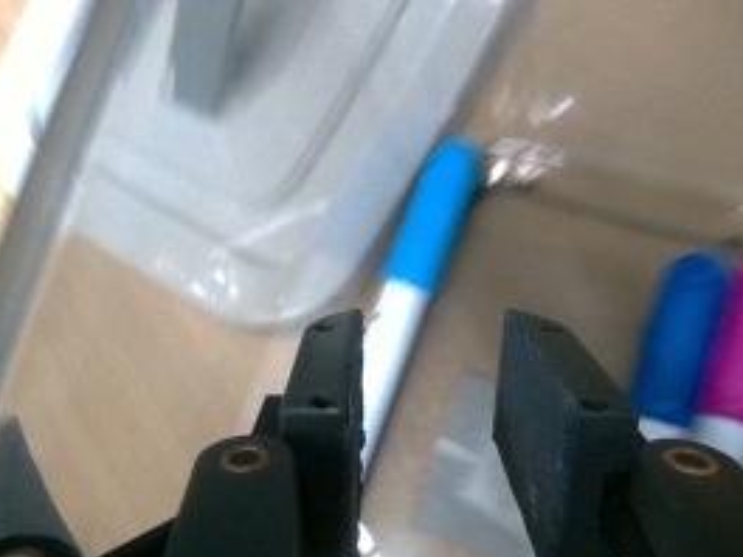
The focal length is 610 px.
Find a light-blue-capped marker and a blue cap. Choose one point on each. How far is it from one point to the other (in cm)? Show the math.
Light-blue-capped marker: at (451, 175), depth ≈ 18.6 cm
Blue cap: at (685, 319), depth ≈ 16.2 cm
Gap across the image ≈ 7.4 cm
Depth gap = 18.6 - 16.2 = 2.4 cm
Distance = √(gap across the image² + depth gap²) = √(7.4² + 2.4²) = 7.8 cm
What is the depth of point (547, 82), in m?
0.198
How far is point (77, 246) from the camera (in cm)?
23.3
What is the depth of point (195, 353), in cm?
21.7
